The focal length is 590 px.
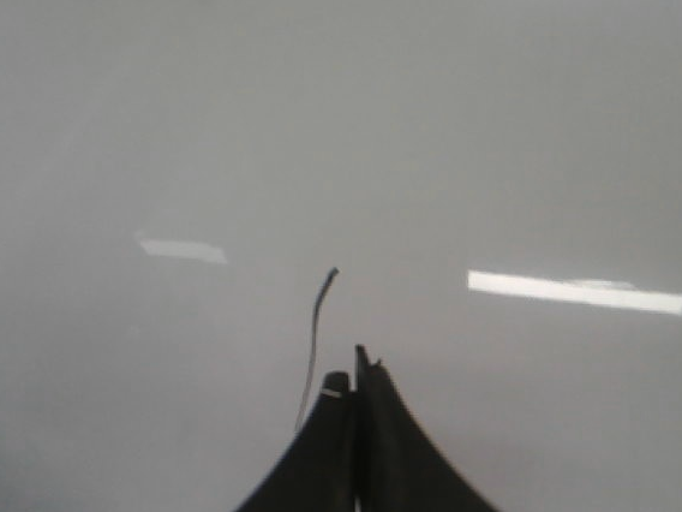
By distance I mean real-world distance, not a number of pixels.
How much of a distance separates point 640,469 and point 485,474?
0.093m

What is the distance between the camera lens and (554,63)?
0.407 metres

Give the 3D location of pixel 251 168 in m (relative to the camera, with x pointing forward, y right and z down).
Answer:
(0.460, -0.070, -0.068)

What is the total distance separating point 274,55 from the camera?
1.538 ft

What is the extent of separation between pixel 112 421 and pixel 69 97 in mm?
274

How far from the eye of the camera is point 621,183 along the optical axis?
38.5 cm

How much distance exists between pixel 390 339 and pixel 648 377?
16.3 centimetres

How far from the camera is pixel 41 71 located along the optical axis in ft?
1.725

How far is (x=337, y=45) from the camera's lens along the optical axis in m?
0.455

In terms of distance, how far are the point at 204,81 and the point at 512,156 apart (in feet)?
0.825

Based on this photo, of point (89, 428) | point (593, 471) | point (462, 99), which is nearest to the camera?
point (593, 471)

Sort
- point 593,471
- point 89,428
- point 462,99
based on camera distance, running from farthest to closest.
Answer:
point 89,428 → point 462,99 → point 593,471

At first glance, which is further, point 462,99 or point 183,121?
point 183,121

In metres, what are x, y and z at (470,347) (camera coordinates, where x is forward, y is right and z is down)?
(0.399, 0.087, 0.062)

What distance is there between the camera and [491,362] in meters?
0.394

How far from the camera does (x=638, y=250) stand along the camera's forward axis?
1.237ft

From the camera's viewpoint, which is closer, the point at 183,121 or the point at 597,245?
the point at 597,245

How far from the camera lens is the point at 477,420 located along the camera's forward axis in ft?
1.289

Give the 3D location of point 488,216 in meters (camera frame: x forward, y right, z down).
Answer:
(0.405, 0.101, -0.027)

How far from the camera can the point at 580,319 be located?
0.382 metres

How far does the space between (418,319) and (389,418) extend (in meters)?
0.322

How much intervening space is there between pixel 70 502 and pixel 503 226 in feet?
1.290

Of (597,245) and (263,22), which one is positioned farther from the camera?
(263,22)
